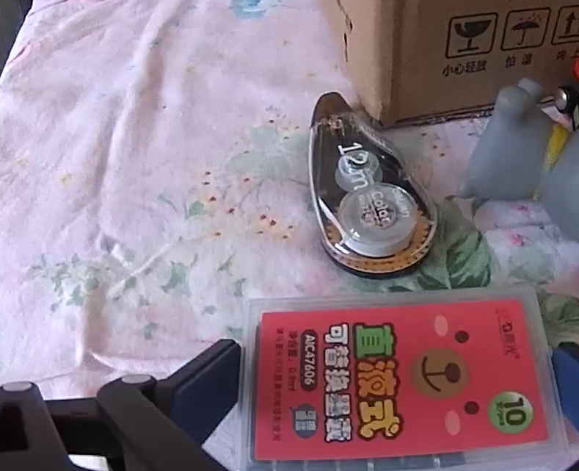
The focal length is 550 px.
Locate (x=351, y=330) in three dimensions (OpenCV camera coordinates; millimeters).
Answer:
(17, 26, 148)

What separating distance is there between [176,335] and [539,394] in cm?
11.3

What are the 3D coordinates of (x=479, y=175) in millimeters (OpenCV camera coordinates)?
(63, -20, 174)

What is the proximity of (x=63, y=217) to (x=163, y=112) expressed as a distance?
0.223 ft

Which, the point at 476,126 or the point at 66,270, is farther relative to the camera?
the point at 476,126

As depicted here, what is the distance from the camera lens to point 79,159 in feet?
0.756

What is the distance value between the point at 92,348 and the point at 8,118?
5.92 inches

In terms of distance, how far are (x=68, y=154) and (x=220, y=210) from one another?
0.086 meters

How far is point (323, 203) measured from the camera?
0.189 metres

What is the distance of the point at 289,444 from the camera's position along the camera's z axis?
0.134 meters

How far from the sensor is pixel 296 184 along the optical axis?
20.8 cm

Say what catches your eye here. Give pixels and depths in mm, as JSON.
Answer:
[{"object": "red label", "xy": [402, 378], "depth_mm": 138}, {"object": "correction tape dispenser", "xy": [365, 195], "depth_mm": 186}]

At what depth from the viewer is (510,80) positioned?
0.208 meters

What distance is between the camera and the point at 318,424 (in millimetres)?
135

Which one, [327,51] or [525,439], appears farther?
[327,51]

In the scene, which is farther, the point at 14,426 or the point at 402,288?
the point at 402,288

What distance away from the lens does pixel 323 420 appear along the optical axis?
135mm

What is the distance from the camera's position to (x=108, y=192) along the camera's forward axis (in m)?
0.217
